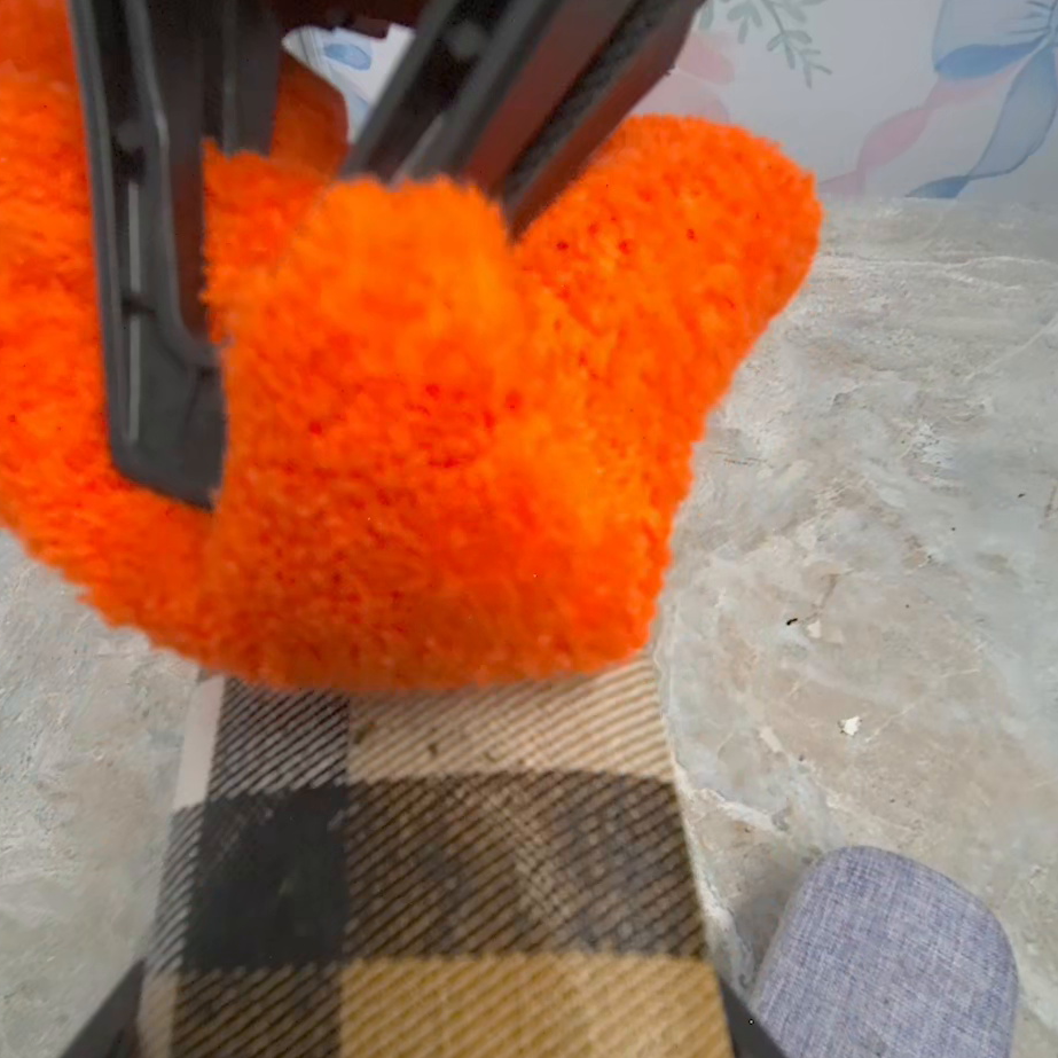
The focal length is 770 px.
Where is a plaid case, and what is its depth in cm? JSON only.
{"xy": [430, 1020], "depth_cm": 6.9}
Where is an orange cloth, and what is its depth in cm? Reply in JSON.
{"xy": [476, 390], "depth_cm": 6.2}
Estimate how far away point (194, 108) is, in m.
0.082
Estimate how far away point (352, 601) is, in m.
0.068
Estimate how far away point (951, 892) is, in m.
0.228
